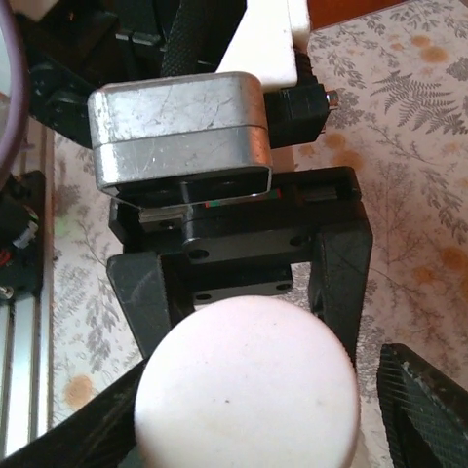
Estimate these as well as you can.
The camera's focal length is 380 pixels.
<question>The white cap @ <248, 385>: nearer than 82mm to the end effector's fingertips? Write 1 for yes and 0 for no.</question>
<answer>1</answer>
